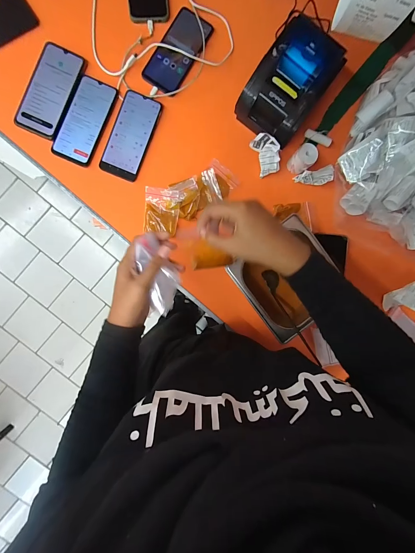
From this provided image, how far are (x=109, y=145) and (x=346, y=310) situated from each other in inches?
20.29

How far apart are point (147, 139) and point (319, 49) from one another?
34.4 centimetres

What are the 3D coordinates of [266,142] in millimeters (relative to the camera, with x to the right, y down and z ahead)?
(114, -260, 506)

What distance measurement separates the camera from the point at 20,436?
53.59 inches

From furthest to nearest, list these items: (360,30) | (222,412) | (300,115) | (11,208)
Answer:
1. (11,208)
2. (300,115)
3. (360,30)
4. (222,412)

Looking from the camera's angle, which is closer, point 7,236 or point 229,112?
point 229,112

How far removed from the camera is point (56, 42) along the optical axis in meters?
0.513

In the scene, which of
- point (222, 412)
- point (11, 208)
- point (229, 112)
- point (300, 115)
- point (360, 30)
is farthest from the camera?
point (11, 208)

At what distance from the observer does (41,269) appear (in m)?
1.314

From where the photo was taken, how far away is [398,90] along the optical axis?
0.489 meters

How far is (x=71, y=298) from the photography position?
4.283 feet

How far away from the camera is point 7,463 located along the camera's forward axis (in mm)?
1338

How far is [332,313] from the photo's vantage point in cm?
37.0

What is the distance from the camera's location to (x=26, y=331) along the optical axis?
1319 mm

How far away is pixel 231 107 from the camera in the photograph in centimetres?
53.8

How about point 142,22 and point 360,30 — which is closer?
point 360,30

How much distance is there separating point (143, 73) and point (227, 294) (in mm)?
476

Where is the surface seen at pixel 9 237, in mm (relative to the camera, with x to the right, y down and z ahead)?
(-983, -195, 1299)

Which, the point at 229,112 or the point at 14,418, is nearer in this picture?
the point at 229,112

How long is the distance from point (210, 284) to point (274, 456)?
0.413 m

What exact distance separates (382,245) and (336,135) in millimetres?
258

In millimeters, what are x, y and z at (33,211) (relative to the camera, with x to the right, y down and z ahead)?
(-855, -318, 1285)

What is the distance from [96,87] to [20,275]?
113.9 cm
